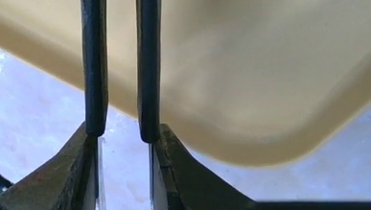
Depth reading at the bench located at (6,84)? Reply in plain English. The scene depth at the bench located at (6,84) is 0.216 metres.
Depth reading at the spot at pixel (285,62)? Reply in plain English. The scene depth at the spot at pixel (285,62) is 0.171 metres.
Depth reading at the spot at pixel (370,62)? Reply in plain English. The scene depth at the spot at pixel (370,62) is 0.165 metres.
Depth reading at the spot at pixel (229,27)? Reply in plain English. The scene depth at the spot at pixel (229,27) is 0.165 metres.
